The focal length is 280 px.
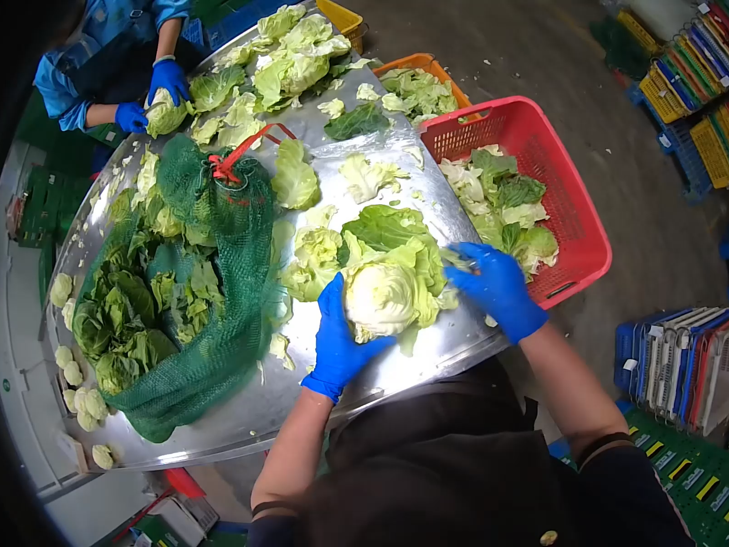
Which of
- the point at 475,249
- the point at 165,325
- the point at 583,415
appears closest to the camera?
the point at 583,415

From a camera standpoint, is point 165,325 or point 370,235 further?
point 165,325

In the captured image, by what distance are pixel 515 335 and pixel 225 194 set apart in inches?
19.14

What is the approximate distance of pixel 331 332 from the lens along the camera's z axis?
1.280ft

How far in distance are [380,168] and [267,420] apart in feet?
1.838

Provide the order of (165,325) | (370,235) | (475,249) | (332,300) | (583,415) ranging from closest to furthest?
(583,415) → (475,249) → (332,300) → (370,235) → (165,325)

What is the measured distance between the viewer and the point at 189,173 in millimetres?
399

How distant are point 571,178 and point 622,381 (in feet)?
4.501

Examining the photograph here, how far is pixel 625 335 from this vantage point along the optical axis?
111.2 cm

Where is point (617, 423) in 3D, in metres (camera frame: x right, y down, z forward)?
(0.282, 0.178, 0.187)

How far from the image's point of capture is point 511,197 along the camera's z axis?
840mm

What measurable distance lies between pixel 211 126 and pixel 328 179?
1.299 feet

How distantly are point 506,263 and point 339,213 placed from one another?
32.0cm

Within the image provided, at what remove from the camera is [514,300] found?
0.310 m

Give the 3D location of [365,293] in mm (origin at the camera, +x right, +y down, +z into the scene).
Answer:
(2, 28, 392)

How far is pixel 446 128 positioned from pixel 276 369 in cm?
78.1

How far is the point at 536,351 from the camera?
0.286 meters

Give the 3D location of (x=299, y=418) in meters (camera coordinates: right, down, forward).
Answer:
(-0.098, 0.201, 0.351)

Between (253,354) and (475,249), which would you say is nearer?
(475,249)

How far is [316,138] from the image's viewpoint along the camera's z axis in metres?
0.548

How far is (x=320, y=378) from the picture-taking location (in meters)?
0.380

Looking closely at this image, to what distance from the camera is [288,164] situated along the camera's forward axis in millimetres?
529

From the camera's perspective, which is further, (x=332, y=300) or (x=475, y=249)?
(x=332, y=300)
